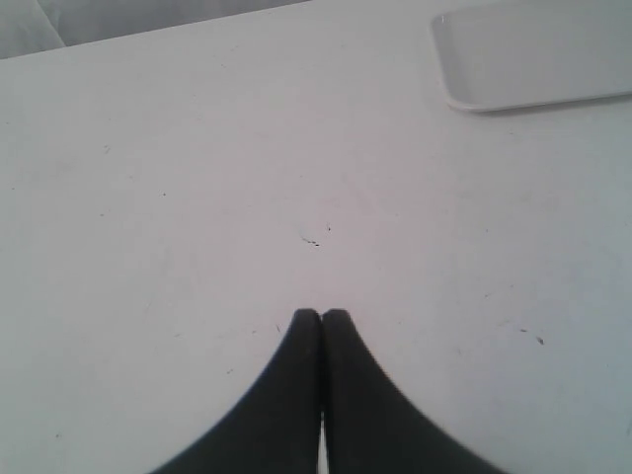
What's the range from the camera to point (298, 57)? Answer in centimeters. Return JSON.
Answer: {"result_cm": 54.9}
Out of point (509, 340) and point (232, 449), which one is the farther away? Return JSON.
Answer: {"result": "point (509, 340)"}
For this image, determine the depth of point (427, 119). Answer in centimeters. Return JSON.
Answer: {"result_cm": 40.8}
